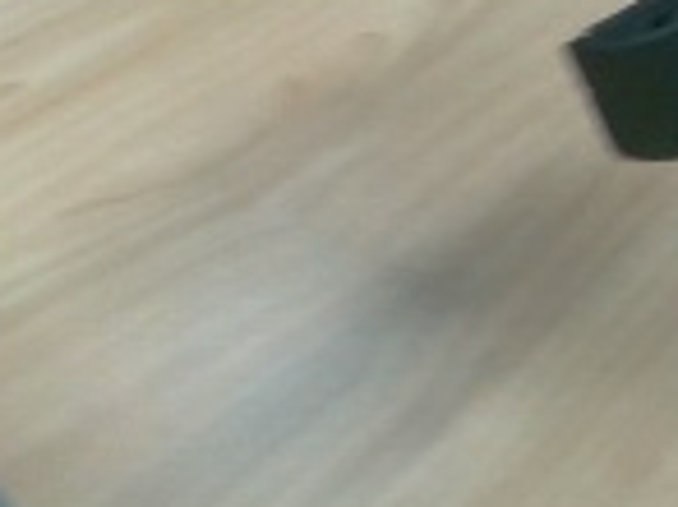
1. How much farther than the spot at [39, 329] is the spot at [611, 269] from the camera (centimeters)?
4.6 cm
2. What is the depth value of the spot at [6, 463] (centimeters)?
24.0 cm
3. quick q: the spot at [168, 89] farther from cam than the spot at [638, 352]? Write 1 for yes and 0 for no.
1
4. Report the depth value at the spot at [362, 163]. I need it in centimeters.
32.8 cm
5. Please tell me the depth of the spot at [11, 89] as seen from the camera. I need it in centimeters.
32.7 cm
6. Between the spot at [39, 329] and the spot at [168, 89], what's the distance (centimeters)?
10.7 cm
